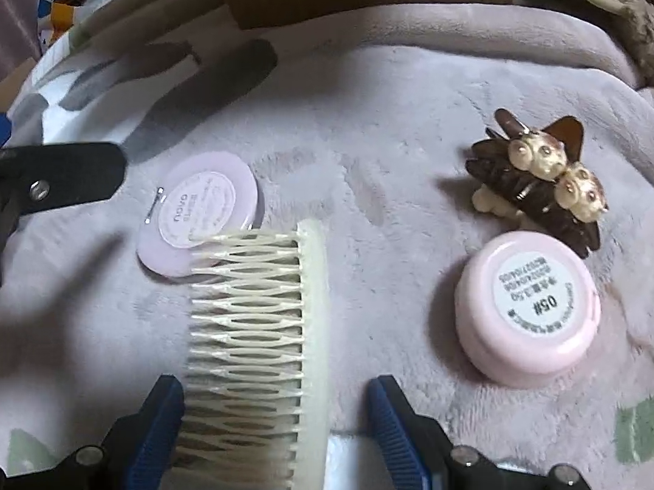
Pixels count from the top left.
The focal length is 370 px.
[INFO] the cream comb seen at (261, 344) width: 2 inches.
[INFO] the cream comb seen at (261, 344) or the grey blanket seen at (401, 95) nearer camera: The cream comb.
